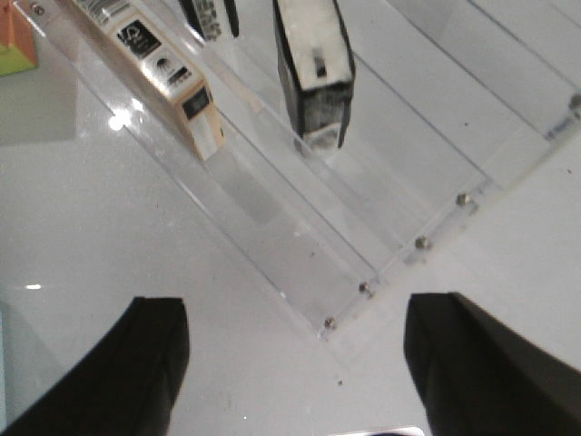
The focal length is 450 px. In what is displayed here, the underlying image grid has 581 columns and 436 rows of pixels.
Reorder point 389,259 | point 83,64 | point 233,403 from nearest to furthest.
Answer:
point 233,403 < point 389,259 < point 83,64

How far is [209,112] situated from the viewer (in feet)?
0.89

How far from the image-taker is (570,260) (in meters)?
0.31

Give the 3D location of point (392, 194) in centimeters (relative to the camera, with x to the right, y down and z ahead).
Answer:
(7.5, -0.9, 32.0)

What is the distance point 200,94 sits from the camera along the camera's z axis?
0.25m

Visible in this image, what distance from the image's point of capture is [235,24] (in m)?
0.25

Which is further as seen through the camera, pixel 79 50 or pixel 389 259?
pixel 79 50

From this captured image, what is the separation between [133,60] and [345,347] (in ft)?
0.70

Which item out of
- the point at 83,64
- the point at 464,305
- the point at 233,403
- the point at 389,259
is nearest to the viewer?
the point at 464,305

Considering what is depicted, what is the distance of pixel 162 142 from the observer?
325 mm

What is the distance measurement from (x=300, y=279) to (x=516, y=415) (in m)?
0.23

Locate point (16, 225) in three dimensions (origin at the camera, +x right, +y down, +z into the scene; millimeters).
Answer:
(-186, 13, 309)

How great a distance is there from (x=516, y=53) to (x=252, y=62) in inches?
8.11

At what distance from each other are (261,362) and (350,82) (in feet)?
0.63

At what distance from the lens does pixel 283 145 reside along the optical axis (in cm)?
32.8

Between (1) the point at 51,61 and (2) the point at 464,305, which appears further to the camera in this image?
(1) the point at 51,61

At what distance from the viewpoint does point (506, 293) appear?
0.994 ft

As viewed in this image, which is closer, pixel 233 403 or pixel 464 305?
pixel 464 305

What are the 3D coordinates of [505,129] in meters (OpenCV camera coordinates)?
(0.161, -0.058, 0.334)

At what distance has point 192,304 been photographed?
0.30 meters

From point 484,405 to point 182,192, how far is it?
0.27 m

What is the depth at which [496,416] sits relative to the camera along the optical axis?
2.95 inches

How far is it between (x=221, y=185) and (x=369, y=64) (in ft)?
0.48
